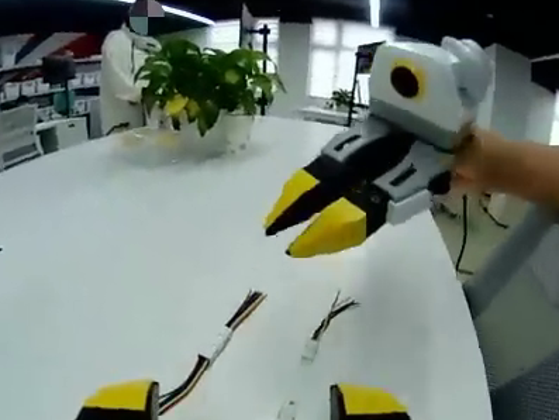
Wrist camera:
Q: Camera distance of pixel [161, 99]? [centimeters] Leave out the unit.
A: 67.9
Q: If I'm looking through this camera, how far away is pixel [135, 120]? [centimeters] Leave out the unit.
A: 133.6
Q: Range to pixel [462, 112]? [centimeters] Leave out the unit.
A: 16.3
Q: Is pixel [259, 19] or is pixel [417, 336] the farther one from the camera?
A: pixel [259, 19]
Q: Pixel [373, 28] is how far from the camera? [centimeters] Leave out the unit.
A: 483.4
Q: What depth would a depth sensor at the camera report for pixel [385, 186]? [centimeters] Leave out the unit.
A: 18.2
